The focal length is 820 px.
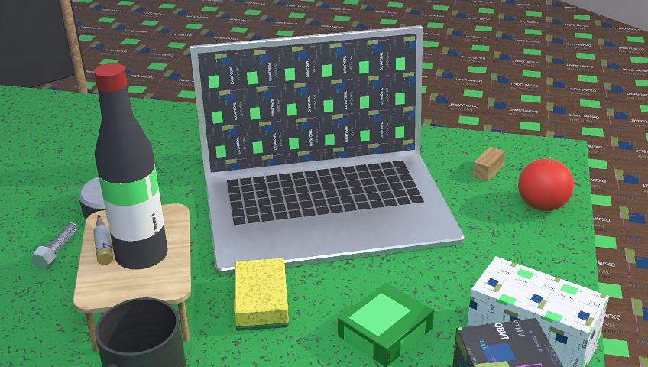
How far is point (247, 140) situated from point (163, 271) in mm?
315

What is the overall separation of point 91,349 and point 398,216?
429 millimetres

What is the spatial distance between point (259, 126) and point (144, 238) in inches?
12.76

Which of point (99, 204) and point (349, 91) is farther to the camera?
point (349, 91)

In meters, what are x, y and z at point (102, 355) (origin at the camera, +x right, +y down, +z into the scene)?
(-0.214, 0.165, 0.787)

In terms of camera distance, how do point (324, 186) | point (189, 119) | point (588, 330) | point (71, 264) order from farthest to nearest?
point (189, 119)
point (324, 186)
point (71, 264)
point (588, 330)

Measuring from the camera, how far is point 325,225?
3.566 feet

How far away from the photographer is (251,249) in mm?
1047

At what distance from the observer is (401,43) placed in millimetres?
1151

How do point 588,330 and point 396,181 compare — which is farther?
point 396,181

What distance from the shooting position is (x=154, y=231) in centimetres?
90.0

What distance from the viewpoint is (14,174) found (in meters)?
1.228

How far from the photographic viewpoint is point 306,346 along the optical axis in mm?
917

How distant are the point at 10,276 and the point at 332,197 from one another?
434mm

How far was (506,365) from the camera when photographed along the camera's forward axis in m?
0.627

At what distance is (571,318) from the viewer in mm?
843

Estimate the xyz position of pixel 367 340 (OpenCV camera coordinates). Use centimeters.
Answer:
(4.7, 17.1, 89.1)
